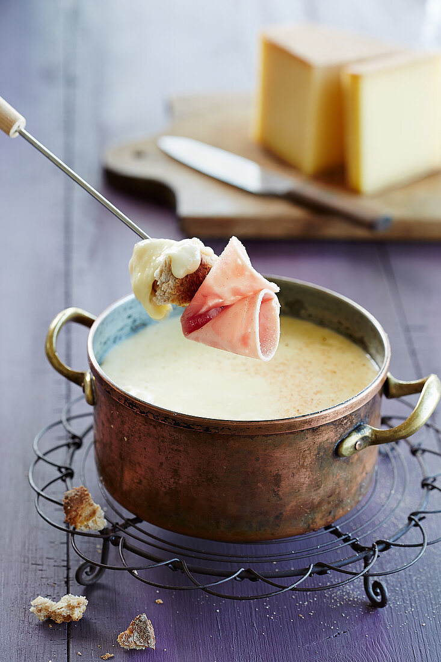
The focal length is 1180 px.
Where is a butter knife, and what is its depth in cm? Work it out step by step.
Location: (268, 181)
Endpoints: (157, 141), (389, 225)
Size in the image = sqrt((389 - 157)^2 + (225 - 141)^2) = 247 px
Real size: about 20.4 cm
Depth = focal length * real size / size in the image = 1180 * 20.4 / 247 = 97.5 cm
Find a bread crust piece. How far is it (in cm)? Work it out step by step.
Location: (179, 284)
Endpoints: (151, 298), (216, 259)
Size in the image = sqrt((216 - 151)^2 + (298 - 259)^2) = 76 px
Real size: about 3.8 cm
Depth = focal length * real size / size in the image = 1180 * 3.8 / 76 = 59.0 cm
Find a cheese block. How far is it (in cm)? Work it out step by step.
Location: (307, 91)
Endpoints: (292, 164), (320, 25)
Size in the image = sqrt((320 - 292)^2 + (164 - 25)^2) = 142 px
Real size: about 12.0 cm
Depth = focal length * real size / size in the image = 1180 * 12.0 / 142 = 99.7 cm
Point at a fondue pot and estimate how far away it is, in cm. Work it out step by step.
Location: (242, 451)
Endpoints: (96, 438), (425, 422)
Size in the image = sqrt((425 - 96)^2 + (438 - 422)^2) = 329 px
Real size: about 16.6 cm
Depth = focal length * real size / size in the image = 1180 * 16.6 / 329 = 59.5 cm
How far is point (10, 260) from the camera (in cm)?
93.4
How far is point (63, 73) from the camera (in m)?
1.257
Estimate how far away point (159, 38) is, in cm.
136.3
